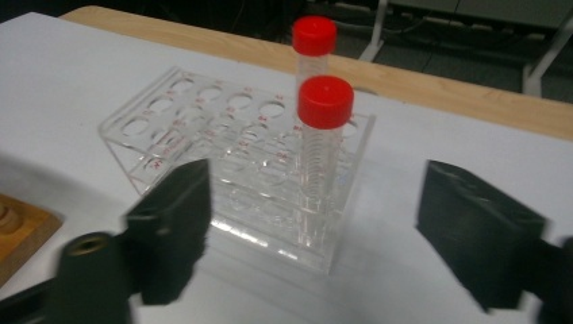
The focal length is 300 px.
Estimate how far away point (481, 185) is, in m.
0.08
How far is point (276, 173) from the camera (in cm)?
15.6
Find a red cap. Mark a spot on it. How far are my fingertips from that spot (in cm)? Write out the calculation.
Where the fingertips would meet: pixel (309, 178), depth ≈ 11.2 cm
Red cap: pixel (327, 93), depth ≈ 10.6 cm
Ahead = object depth - fingertip depth = 10.6 - 11.2 = -0.6 cm
Right of the fingertips ≈ 0.6 cm
Down from the fingertips ≈ -3.1 cm
Distance = sqrt(ahead^2 + right^2 + down^2) = sqrt((-0.6)^2 + 0.6^2 + (-3.1)^2) = 3.2 cm
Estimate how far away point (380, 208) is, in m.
0.22
